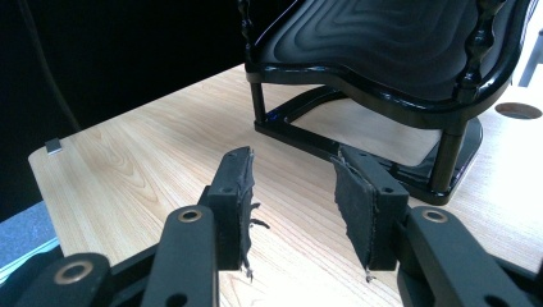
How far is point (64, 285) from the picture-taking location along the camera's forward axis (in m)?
0.05

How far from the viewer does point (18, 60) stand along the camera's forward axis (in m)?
0.87

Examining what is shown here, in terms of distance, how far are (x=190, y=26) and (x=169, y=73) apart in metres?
0.20

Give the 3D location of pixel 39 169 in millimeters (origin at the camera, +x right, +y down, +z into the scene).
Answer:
(-351, 25, 418)

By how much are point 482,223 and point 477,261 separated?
0.24m

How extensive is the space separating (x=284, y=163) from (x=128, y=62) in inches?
36.03

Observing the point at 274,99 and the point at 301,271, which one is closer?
the point at 301,271

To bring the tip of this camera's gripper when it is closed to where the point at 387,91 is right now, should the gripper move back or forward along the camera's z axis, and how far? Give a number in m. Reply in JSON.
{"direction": "forward", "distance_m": 0.126}

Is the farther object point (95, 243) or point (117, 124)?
point (117, 124)

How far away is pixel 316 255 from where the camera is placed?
0.24m

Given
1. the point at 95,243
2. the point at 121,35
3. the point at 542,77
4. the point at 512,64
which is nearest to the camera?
the point at 512,64

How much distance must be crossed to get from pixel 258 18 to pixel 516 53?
0.27 m

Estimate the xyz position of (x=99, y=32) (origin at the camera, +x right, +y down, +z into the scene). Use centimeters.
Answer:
(-57.3, -40.3, 92.3)

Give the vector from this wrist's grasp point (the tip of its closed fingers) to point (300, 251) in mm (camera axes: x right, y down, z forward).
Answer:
(17, 81, 134)

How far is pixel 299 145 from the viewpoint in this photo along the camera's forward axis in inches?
14.54

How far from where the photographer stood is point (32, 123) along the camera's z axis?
0.97 meters

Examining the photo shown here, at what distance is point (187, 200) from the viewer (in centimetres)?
31.9

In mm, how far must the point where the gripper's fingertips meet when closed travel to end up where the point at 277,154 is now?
256

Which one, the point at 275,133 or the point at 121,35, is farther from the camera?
the point at 121,35

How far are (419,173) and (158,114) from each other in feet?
1.45

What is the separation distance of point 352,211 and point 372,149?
283mm

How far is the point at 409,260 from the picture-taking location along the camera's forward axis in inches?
2.73

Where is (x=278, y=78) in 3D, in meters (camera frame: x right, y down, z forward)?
(0.009, -0.086, 0.322)

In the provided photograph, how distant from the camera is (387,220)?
75mm

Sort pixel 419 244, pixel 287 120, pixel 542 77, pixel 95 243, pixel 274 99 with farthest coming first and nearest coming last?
pixel 542 77
pixel 274 99
pixel 287 120
pixel 95 243
pixel 419 244

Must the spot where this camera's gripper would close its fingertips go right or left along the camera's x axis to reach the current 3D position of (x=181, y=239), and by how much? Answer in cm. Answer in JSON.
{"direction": "left", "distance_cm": 2.9}

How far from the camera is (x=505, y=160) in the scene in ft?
1.00
